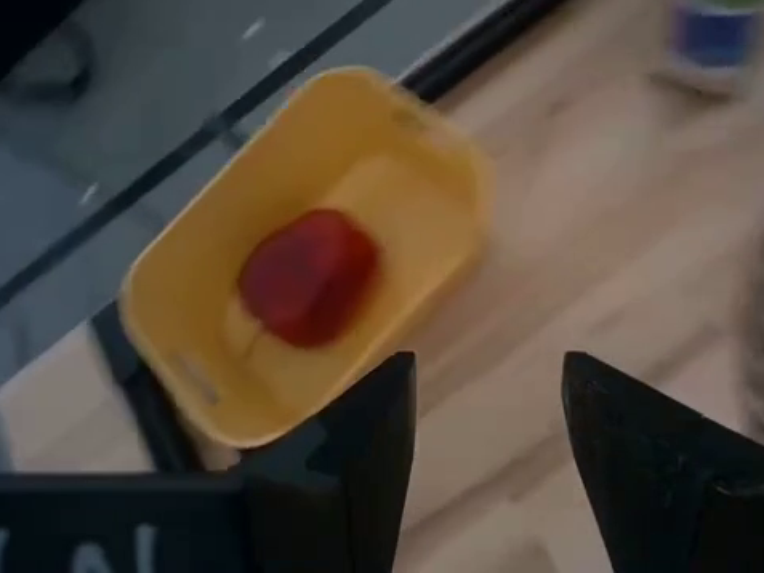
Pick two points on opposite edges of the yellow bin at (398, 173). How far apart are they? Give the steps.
Actual size ≈ 20.1 cm
Edges: (173, 401), (442, 118)
Apparent size = sqrt((442 - 173)^2 + (401 - 118)^2) = 390 px
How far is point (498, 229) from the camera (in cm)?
33.3
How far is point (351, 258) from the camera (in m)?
0.292
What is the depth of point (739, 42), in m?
0.273
